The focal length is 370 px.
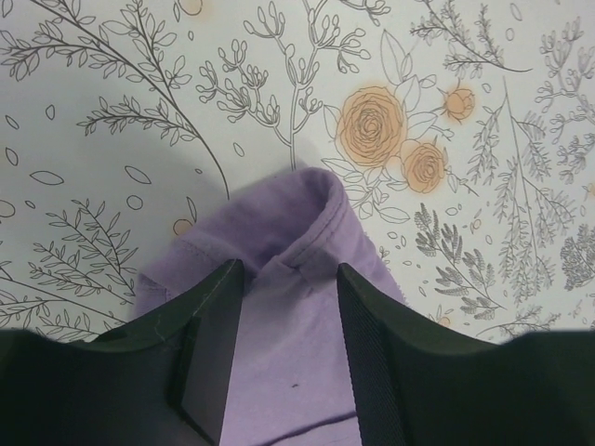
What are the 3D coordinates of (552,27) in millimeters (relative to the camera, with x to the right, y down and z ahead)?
(150, -114, 206)

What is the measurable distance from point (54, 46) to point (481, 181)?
218 millimetres

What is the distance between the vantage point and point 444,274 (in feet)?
0.730

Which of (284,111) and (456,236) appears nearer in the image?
(284,111)

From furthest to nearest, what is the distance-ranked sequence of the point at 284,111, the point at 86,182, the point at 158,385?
the point at 284,111
the point at 86,182
the point at 158,385

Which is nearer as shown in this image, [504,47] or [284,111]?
[284,111]

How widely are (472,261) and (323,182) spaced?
0.417 ft

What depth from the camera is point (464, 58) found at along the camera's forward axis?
19.0cm

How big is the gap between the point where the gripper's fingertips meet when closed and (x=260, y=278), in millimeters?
13

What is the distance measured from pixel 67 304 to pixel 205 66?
0.113 metres

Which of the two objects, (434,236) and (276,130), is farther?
(434,236)

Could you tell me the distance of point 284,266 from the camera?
0.154 m

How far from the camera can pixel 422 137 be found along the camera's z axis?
19.2cm

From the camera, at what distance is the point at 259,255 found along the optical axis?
161mm

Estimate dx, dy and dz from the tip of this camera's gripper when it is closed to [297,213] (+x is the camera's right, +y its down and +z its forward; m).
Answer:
(0.005, -0.024, 0.015)

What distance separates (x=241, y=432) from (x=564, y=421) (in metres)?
0.188

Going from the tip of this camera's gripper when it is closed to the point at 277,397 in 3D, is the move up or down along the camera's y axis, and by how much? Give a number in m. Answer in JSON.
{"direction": "down", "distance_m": 0.070}

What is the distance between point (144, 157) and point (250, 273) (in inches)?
2.54

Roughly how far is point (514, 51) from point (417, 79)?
67mm

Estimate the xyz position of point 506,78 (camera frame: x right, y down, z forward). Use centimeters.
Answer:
(12.2, -8.3, 20.3)

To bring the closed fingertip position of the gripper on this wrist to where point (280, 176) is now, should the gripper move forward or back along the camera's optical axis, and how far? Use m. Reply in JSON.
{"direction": "forward", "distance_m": 0.019}

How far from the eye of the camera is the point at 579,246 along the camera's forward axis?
266 millimetres

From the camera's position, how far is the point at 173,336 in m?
0.073

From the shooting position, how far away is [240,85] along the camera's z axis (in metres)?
0.153

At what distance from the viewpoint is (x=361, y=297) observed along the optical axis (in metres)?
0.101

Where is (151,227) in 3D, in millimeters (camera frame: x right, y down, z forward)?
(-59, 0, 154)

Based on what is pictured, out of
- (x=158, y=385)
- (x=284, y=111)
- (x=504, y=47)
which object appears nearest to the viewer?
(x=158, y=385)
